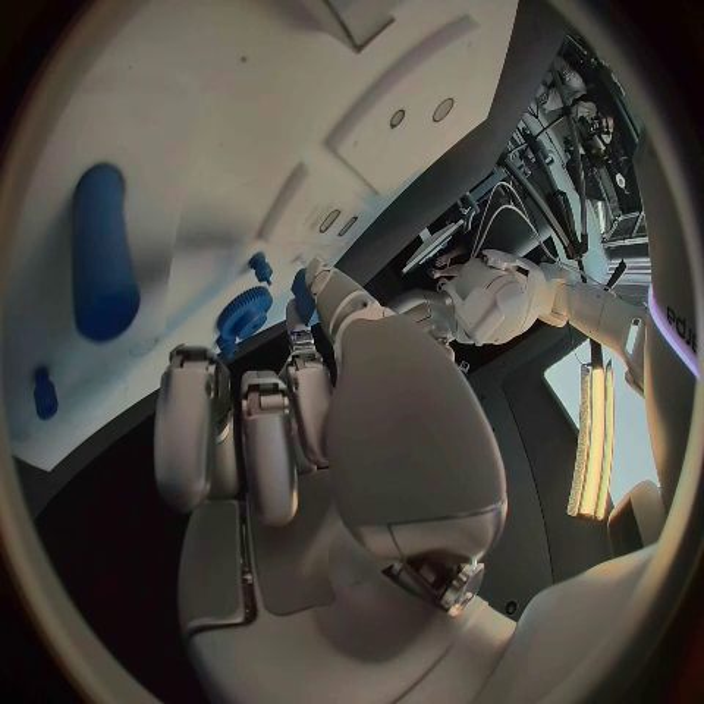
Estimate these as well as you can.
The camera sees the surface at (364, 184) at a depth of 14.7 cm.
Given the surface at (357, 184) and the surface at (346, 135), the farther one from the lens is the surface at (357, 184).
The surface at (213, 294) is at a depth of 13.2 cm.
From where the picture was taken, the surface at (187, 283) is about 10.0 cm away.
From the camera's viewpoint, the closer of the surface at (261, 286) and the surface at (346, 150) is the surface at (346, 150).
